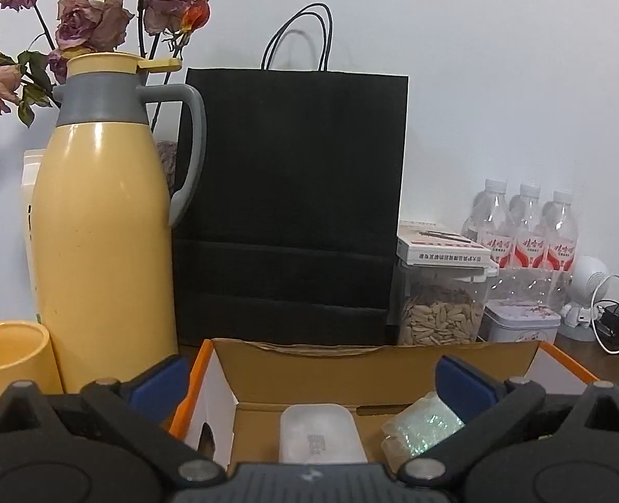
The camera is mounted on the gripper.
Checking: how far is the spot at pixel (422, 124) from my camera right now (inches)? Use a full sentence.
The spot at pixel (422, 124) appears at a camera distance of 20.1 in.
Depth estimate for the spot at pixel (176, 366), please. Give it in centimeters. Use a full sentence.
The depth of the spot at pixel (176, 366) is 12.4 cm.
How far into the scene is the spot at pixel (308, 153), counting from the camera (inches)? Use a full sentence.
The z-distance from the camera to the spot at pixel (308, 153) is 16.3 in.
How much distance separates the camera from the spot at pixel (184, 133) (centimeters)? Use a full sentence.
The spot at pixel (184, 133) has a depth from the camera of 40.9 cm.
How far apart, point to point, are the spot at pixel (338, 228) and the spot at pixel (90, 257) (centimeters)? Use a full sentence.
Taking depth into account, the spot at pixel (338, 228) and the spot at pixel (90, 257) are 25.7 cm apart.
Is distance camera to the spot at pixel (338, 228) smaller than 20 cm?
no
